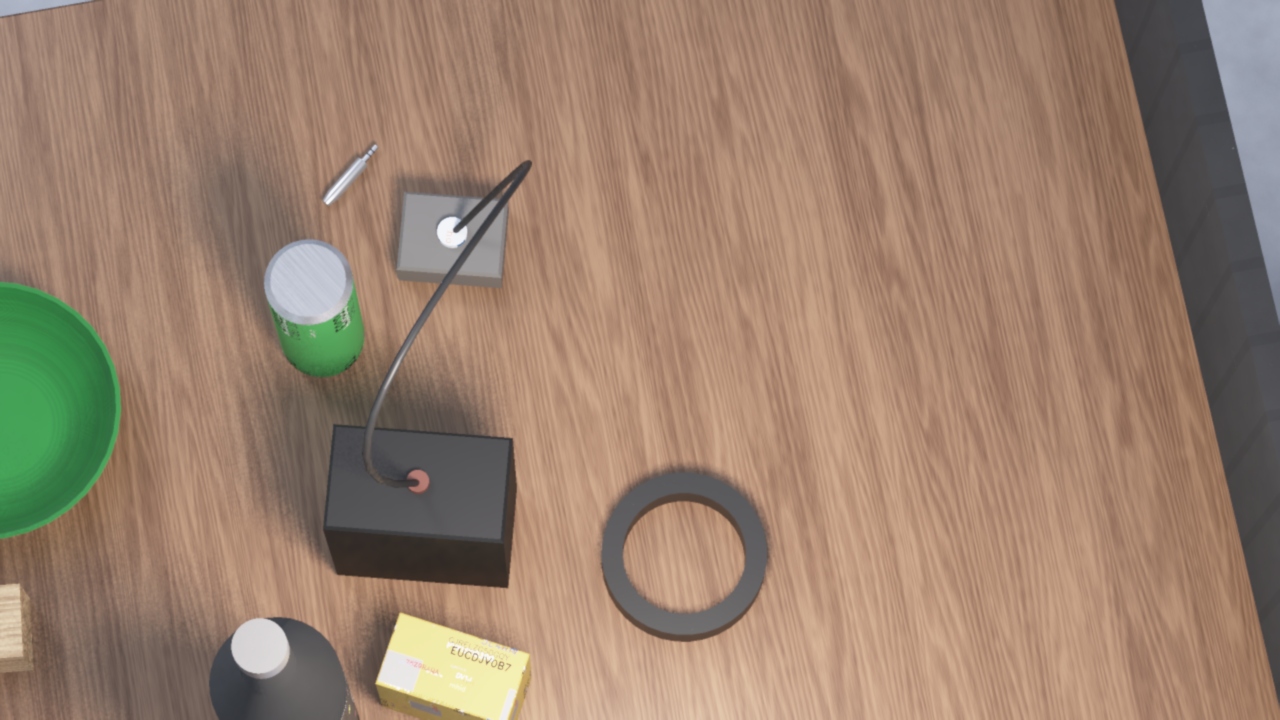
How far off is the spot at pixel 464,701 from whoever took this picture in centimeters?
about 232 centimeters
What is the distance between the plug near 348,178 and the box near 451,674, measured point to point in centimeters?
about 35 centimeters
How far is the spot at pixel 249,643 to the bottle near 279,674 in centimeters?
about 3 centimeters
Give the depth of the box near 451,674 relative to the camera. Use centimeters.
about 232 centimeters
